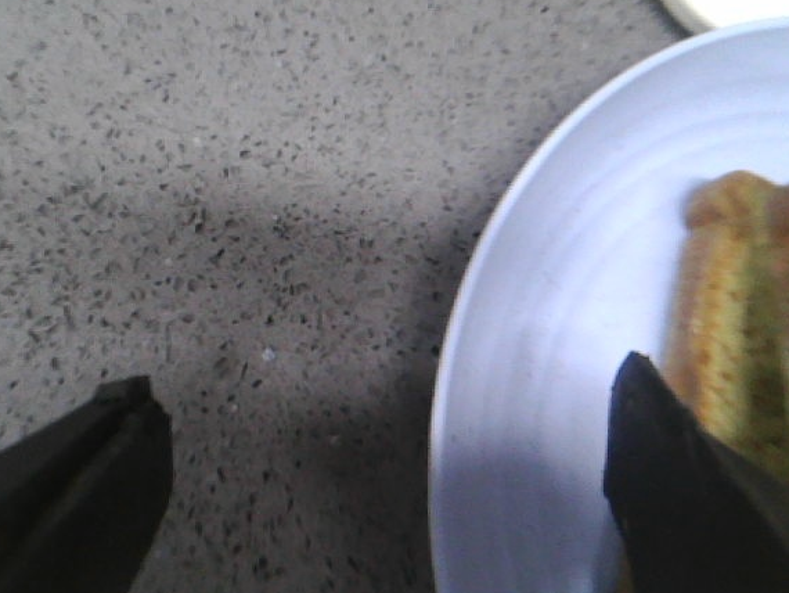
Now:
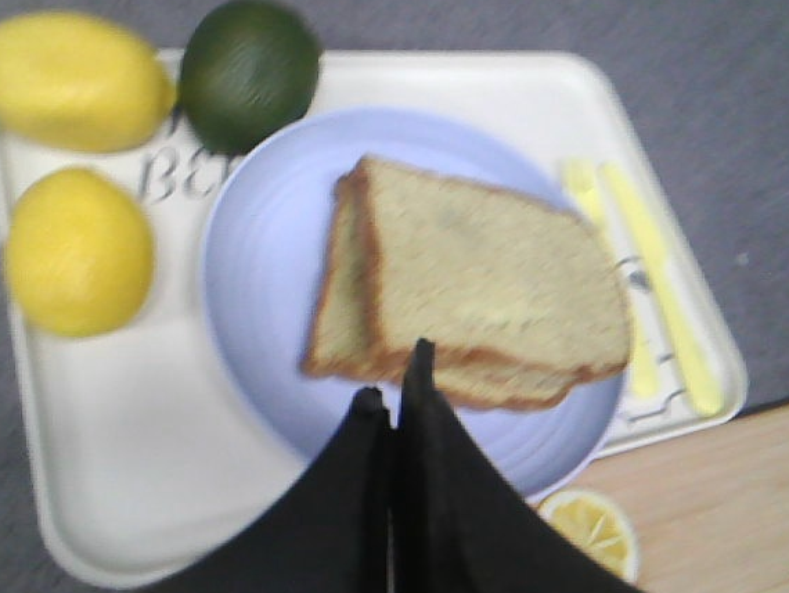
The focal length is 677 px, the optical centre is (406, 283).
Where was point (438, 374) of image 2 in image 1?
out of view
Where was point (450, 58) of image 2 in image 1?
out of view
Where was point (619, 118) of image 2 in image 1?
out of view
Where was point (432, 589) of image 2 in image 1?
on the gripper
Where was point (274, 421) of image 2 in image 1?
out of view
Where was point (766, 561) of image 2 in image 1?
out of view
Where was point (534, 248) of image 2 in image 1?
out of view
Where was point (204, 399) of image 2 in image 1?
out of view
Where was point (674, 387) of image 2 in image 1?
out of view
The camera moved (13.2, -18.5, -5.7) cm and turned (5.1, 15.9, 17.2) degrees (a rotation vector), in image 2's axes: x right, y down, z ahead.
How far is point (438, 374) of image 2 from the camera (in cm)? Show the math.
In image 1: out of view, so can't triangulate
Depth by eye ~ 32.2 cm
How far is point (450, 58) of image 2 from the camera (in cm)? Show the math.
In image 1: out of view, so can't triangulate
Depth by eye ~ 43.0 cm
